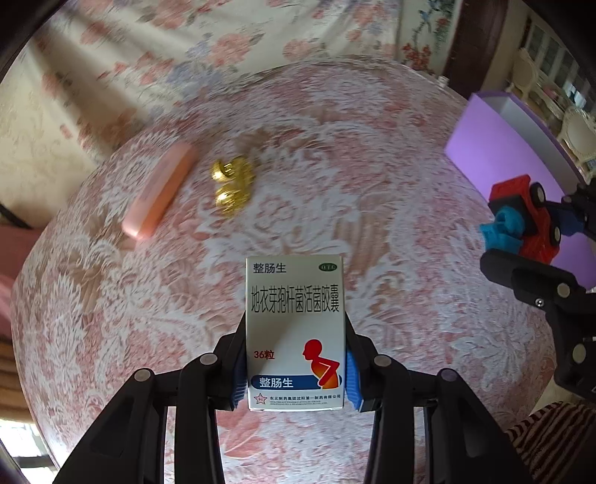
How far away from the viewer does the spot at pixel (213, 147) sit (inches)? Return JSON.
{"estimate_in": 11.8}
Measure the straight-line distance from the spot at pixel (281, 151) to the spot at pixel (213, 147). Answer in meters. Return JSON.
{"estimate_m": 0.108}
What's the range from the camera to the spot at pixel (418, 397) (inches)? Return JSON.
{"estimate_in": 2.4}
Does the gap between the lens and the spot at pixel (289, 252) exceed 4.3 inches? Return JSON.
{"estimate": true}
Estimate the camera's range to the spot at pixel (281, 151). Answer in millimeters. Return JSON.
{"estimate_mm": 282}
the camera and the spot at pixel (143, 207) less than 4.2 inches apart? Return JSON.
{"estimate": false}
